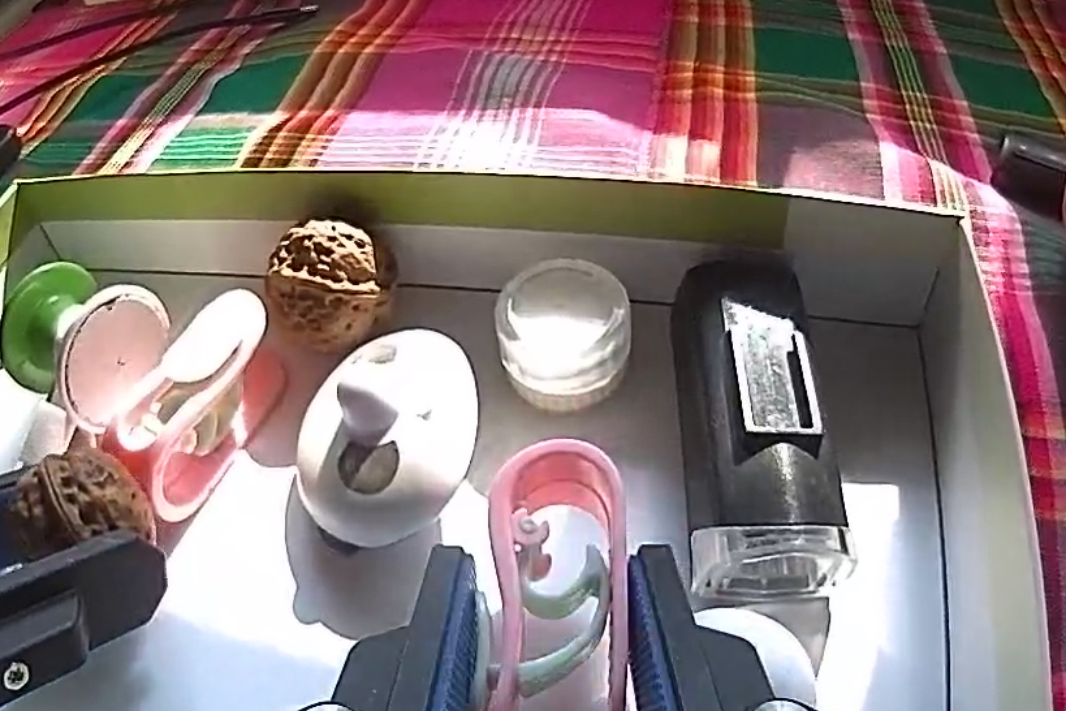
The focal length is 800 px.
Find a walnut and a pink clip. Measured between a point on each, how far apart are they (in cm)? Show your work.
Walnut: pixel (327, 274), depth ≈ 16.1 cm
Pink clip: pixel (559, 473), depth ≈ 12.4 cm
Difference across the image ≈ 5.9 cm
Depth difference = 16.1 − 12.4 = 3.7 cm
Straight-line distance = √(difference across the image² + depth difference²) = √(5.9² + 3.7²) = 7.0 cm
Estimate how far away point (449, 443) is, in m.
0.139
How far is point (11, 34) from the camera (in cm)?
36.8
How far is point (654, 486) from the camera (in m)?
0.152
